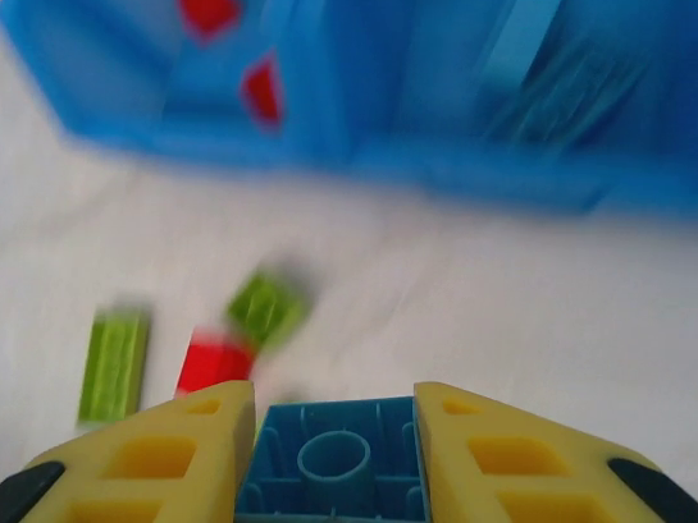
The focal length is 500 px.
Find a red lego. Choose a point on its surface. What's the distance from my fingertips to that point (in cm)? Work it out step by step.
Where the fingertips would meet: at (332, 407), depth ≈ 9.3 cm
Red lego: at (218, 359), depth ≈ 24.1 cm
Ahead = object depth - fingertip depth = 24.1 - 9.3 = 14.8 cm
Right of the fingertips ≈ -5.2 cm
Down from the fingertips ≈ 3.3 cm
Distance = sqrt(ahead^2 + right^2 + down^2) = sqrt(14.8^2 + (-5.2)^2 + 3.3^2) = 16.0 cm
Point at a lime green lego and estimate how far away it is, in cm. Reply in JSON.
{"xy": [113, 381], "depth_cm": 27.7}
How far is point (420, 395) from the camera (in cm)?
8.1
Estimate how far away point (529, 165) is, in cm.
19.5
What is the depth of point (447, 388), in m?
0.085
